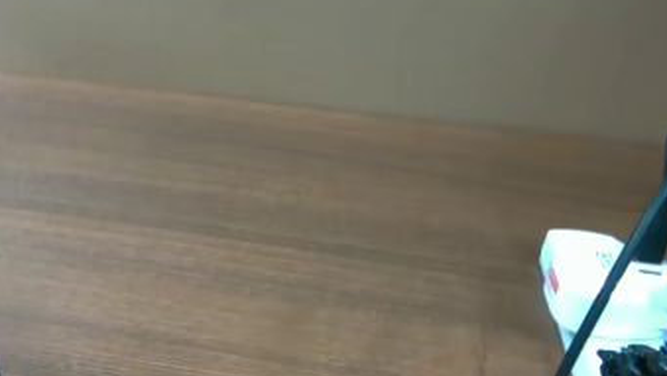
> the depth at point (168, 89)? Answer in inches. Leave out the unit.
25.0
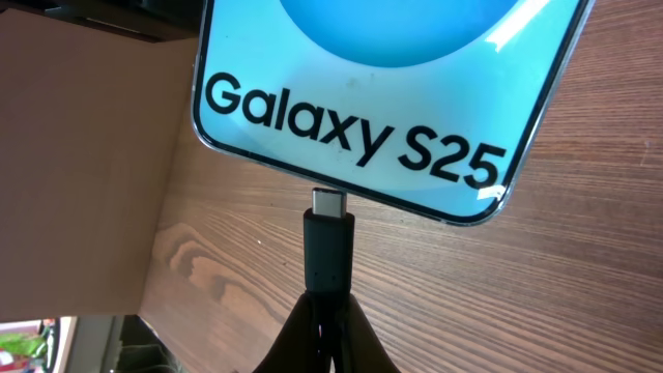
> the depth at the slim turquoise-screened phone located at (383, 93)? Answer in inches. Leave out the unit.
3.1
